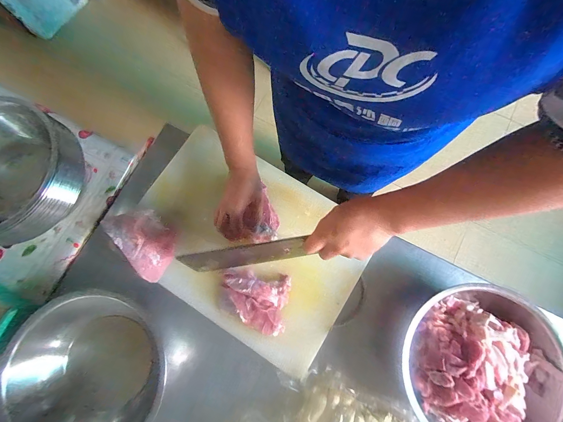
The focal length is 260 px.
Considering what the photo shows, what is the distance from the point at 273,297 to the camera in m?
0.475

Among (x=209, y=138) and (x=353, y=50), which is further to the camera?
(x=209, y=138)

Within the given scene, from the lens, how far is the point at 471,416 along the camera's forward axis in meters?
0.395

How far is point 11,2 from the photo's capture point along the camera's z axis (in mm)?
1331

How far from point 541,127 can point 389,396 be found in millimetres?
459

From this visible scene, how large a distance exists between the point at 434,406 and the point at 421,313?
0.151 meters

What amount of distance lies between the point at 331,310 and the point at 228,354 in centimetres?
21.1

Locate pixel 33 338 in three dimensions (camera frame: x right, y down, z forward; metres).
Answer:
(-0.420, 0.215, 0.447)

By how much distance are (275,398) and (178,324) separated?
0.722 ft

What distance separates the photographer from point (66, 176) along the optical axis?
17.76 inches

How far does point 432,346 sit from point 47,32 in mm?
2207

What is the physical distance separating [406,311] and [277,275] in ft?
0.866

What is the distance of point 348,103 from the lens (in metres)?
0.249

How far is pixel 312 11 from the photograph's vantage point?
0.186 m

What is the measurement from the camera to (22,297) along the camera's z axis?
50.2 cm

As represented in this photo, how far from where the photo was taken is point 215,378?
0.488 meters

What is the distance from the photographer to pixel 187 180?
547 mm

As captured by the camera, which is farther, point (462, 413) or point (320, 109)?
point (462, 413)

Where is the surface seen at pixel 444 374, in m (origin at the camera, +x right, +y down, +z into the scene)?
(0.244, 0.244, 0.396)

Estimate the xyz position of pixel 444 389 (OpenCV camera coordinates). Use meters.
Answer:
(0.242, 0.265, 0.392)

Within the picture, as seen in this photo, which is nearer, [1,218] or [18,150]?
[1,218]

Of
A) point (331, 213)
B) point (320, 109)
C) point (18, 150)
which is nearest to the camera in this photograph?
point (320, 109)

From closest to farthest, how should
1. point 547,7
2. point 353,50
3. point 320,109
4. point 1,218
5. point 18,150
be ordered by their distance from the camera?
point 547,7, point 353,50, point 320,109, point 1,218, point 18,150
